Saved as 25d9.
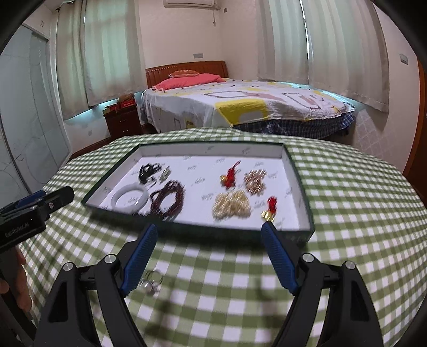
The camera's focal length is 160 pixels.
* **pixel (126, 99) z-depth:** 174.2 cm
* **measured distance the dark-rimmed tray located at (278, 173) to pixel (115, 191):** 30.4 cm
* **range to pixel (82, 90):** 144.2 cm
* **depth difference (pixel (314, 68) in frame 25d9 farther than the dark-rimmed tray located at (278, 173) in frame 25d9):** 78.7 cm
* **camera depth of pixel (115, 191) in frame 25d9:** 27.7 cm
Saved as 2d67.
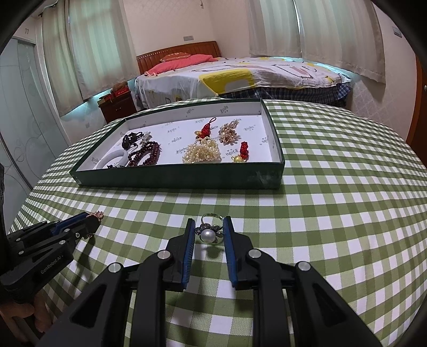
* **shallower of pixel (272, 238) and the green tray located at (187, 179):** pixel (272, 238)
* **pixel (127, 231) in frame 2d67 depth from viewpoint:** 15.3 cm
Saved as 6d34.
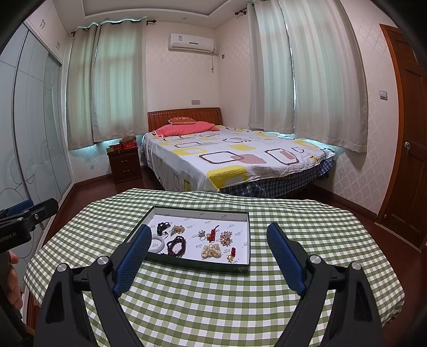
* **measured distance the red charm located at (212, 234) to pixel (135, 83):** 252.0 cm
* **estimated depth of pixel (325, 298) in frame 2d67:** 4.2 cm
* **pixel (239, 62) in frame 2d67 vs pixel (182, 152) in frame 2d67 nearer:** pixel (182, 152) in frame 2d67
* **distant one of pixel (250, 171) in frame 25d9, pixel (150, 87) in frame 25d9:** pixel (150, 87) in frame 25d9
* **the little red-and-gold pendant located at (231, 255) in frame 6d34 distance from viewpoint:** 37.7 cm
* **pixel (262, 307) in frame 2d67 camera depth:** 4.2 cm
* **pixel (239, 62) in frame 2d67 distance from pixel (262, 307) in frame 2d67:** 122.9 cm
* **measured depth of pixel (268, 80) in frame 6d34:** 165.9 cm
